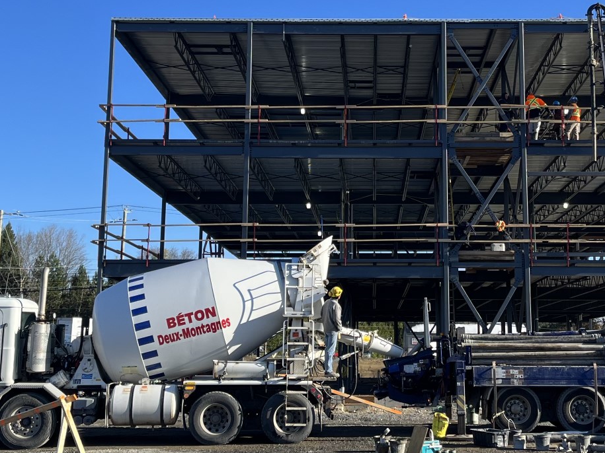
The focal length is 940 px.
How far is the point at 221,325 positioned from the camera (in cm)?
1720

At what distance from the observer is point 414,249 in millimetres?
37671

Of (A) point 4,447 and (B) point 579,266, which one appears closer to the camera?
(A) point 4,447

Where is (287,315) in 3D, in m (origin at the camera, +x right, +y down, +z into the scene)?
(-0.25, 1.63, 17.51)

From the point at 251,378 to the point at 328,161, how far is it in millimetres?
11837

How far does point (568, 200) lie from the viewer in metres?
31.3

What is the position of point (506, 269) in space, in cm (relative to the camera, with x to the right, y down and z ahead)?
(567, 119, 2589)

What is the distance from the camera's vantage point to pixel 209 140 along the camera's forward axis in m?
28.0

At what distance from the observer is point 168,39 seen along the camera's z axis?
85.5ft

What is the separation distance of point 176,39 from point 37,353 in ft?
37.6

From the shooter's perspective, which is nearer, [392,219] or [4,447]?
[4,447]

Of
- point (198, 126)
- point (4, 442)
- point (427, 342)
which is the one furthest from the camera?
point (198, 126)

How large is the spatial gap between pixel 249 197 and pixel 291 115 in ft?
10.8

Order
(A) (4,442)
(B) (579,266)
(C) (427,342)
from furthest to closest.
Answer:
(B) (579,266) > (C) (427,342) > (A) (4,442)

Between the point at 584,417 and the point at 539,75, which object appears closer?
the point at 584,417

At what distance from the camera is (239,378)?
1719cm

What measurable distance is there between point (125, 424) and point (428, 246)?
20.8 m

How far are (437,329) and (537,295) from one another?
8211mm

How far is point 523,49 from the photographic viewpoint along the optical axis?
80.5 feet

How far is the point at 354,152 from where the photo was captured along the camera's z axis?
2478 centimetres

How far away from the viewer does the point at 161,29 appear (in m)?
25.2

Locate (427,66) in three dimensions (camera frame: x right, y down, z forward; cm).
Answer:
(378, -485, 2793)

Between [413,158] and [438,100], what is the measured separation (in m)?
2.02
